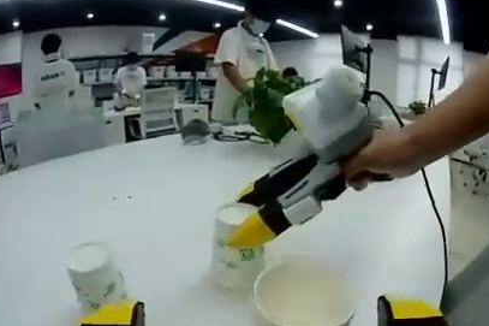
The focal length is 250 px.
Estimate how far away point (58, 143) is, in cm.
81.2
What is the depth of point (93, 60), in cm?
376.7
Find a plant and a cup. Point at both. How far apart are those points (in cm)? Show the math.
Plant: pixel (261, 100), depth ≈ 78.2 cm
Cup: pixel (96, 279), depth ≈ 19.4 cm
Gap in the image plane ≈ 39.2 cm
Depth gap = 78.2 - 19.4 = 58.8 cm
Straight-line distance = sqrt(gap in the image plane^2 + depth gap^2) = sqrt(39.2^2 + 58.8^2) = 70.7 cm
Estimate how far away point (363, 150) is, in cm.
23.1
